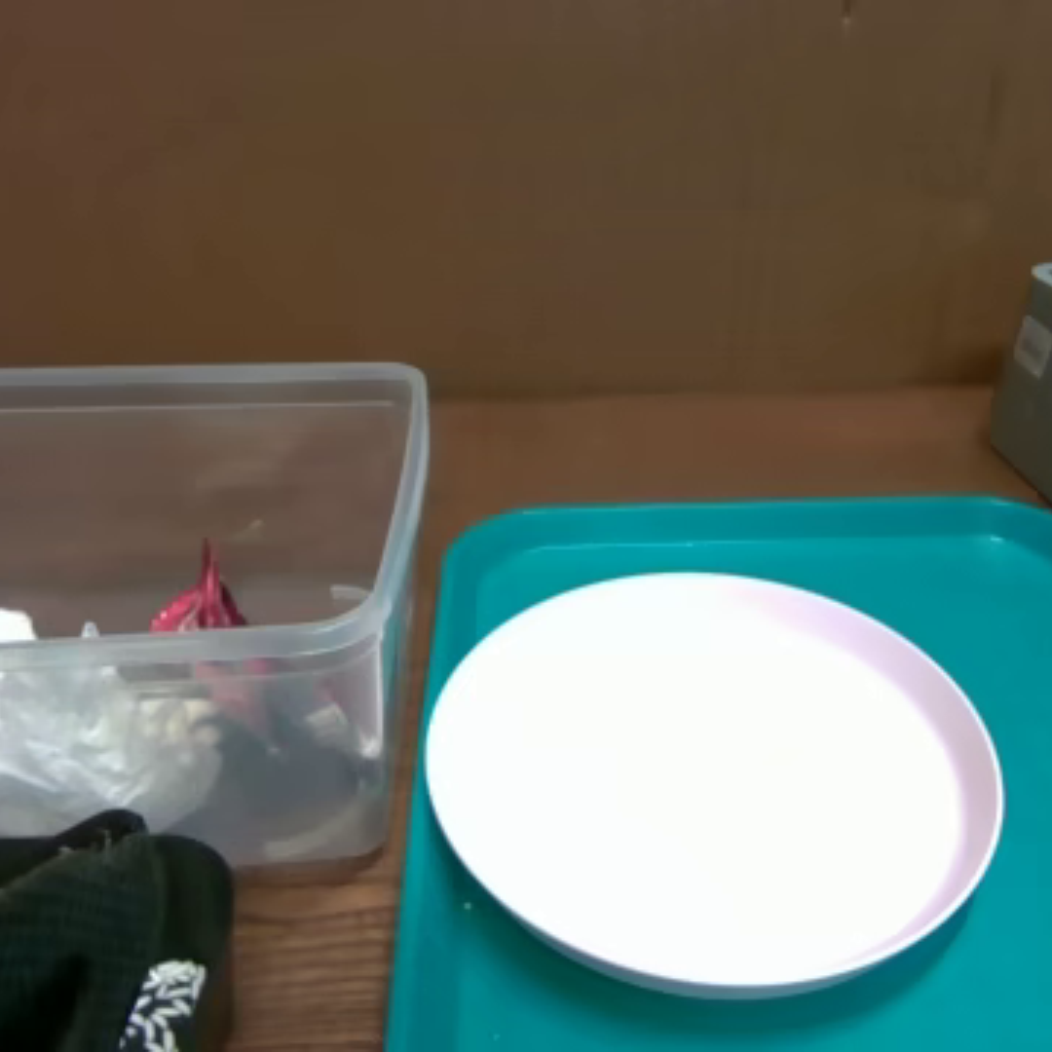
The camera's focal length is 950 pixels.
Q1. If the image were mistakenly rotated 180 degrees, which side of centre would the plate at pixel (717, 799) land on, left or right?
A1. left

Q2. To hold on to the white tissue wad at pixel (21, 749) with a single half-width crop, which side should I cut away, left or right?
A2. right

